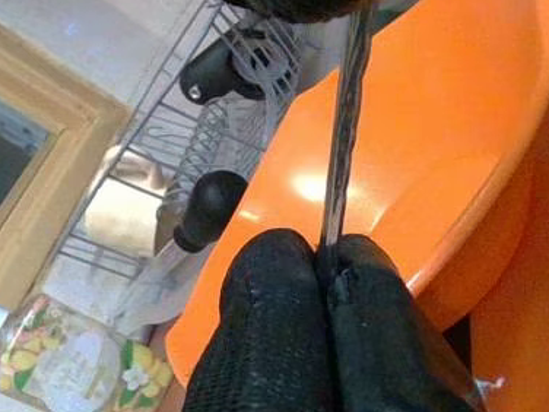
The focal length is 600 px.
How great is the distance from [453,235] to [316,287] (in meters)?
0.059

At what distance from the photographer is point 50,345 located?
417 millimetres

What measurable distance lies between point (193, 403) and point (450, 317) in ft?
0.431

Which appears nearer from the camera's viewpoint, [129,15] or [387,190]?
[387,190]

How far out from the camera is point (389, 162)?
0.285m

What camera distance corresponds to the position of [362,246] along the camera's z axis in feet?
0.293

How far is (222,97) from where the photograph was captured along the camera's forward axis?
0.645 meters

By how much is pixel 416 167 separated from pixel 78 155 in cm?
50.4

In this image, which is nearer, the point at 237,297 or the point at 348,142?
the point at 237,297

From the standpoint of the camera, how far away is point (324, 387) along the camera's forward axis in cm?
6.2

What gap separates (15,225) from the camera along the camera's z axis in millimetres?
617

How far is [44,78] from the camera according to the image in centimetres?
72.0

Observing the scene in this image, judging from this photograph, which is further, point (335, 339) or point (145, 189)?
point (145, 189)

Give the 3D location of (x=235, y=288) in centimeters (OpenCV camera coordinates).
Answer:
(-0.5, 1.1, 7.7)

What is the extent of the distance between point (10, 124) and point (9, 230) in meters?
0.173

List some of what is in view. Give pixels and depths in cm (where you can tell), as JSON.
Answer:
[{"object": "orange bowl", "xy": [430, 152], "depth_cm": 26.9}, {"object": "thin metal utensil", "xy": [345, 121]}]

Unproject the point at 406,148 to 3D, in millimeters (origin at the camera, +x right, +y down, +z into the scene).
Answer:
(62, -27, 279)

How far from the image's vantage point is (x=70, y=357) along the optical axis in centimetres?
42.1
